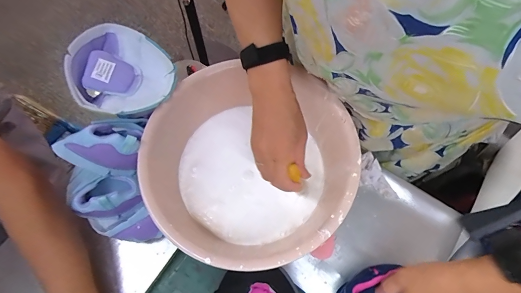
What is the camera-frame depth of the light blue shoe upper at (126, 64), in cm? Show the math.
Edge pixels: (63, 69), (175, 69)
Physical size across the line of sight ≈ 16.9 cm
Size in pixels = 175 − 63 = 112 px
Focal length ≈ 310 px
Distance from the camera = focal length × physical size / size in pixels = 310 × 16.9 / 112 = 46.8 cm
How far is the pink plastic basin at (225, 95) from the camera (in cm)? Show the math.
Edge pixels: (138, 165), (360, 165)
Physical size across the line of sight ≈ 34.5 cm
Size in pixels = 360 − 138 = 222 px
Distance from the camera = focal length × physical size / size in pixels = 310 × 34.5 / 222 = 48.2 cm
